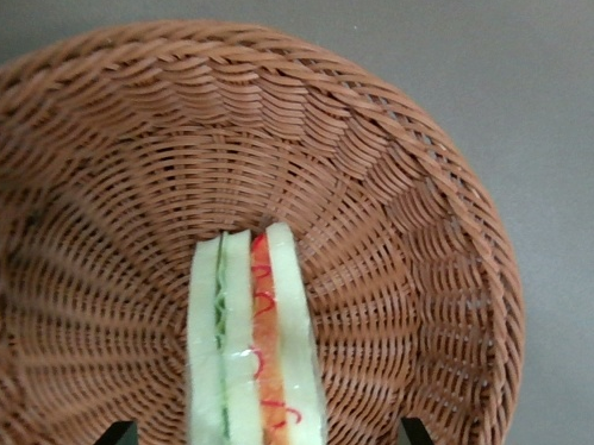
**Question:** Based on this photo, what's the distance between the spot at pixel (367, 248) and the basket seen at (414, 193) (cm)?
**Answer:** 4.1

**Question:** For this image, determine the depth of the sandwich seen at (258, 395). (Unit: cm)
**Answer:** 17.7

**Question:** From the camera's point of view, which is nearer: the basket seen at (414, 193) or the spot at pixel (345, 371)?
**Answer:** basket seen at (414, 193)

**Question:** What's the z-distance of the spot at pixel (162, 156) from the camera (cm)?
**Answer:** 23.3

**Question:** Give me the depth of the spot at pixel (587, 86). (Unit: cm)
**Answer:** 24.8

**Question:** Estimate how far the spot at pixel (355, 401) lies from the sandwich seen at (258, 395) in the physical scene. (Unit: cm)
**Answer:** 9.2

